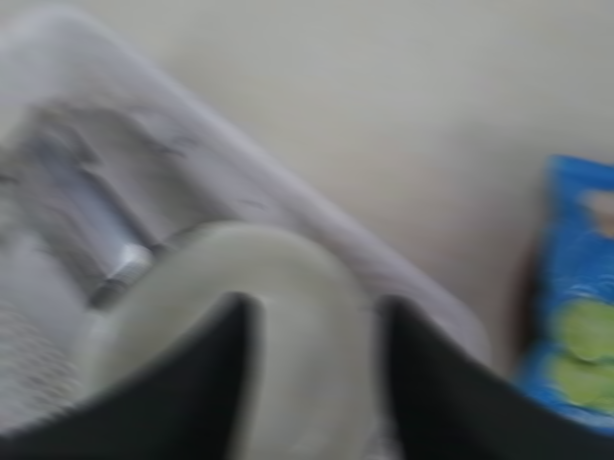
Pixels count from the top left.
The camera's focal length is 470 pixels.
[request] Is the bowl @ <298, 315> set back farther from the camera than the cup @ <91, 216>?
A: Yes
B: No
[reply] A
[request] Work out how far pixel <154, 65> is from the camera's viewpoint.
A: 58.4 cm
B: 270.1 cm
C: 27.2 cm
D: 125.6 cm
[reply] C
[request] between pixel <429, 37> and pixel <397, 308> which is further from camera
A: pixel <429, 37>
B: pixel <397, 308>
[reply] A
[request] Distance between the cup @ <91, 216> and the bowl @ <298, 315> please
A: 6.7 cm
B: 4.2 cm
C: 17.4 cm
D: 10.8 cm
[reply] D
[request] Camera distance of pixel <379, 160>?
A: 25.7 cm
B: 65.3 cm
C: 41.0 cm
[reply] A
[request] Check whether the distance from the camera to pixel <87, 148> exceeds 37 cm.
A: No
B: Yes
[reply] A
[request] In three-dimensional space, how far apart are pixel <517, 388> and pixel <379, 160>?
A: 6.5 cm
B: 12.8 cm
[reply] B
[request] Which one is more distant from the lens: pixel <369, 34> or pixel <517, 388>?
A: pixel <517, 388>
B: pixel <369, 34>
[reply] B
